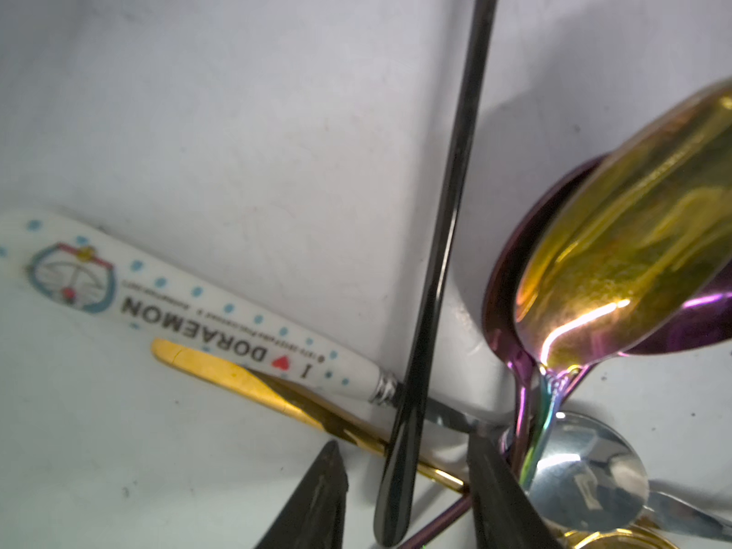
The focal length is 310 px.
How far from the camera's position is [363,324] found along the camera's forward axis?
80 mm

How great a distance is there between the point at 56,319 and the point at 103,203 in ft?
0.098

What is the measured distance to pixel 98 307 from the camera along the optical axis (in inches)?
2.71

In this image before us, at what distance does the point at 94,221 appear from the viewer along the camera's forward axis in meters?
0.070

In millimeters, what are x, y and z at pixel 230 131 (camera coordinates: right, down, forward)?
(-26, -26, 64)

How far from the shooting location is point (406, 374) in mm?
84

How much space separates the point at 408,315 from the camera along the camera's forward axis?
80 mm

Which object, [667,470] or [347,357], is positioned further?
[667,470]

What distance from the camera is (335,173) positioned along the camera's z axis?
0.067m

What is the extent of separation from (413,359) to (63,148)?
0.275ft

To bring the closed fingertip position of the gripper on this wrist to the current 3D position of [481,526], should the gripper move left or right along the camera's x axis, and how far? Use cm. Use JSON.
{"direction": "right", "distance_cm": 1.9}

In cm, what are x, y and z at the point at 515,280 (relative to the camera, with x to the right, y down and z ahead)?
(3.6, 0.1, 7.0)

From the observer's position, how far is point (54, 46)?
0.059 m

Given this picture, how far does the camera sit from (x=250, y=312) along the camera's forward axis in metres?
0.075

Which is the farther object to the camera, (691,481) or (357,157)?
(691,481)

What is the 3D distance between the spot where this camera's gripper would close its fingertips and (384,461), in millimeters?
7

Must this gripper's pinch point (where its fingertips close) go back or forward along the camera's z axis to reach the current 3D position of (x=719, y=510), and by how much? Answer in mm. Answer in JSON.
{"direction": "forward", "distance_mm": 21}

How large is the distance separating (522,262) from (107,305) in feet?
0.296

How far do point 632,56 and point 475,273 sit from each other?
0.177ft

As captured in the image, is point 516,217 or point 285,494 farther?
point 285,494

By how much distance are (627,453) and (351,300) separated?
0.330ft

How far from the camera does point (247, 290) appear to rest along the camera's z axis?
76 millimetres

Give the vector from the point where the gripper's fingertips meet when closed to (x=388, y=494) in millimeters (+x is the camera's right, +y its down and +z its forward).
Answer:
(-3, 12, -2)

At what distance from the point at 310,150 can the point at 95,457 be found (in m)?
0.097

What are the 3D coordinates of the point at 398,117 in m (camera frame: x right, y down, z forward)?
(0.007, -0.030, 0.063)
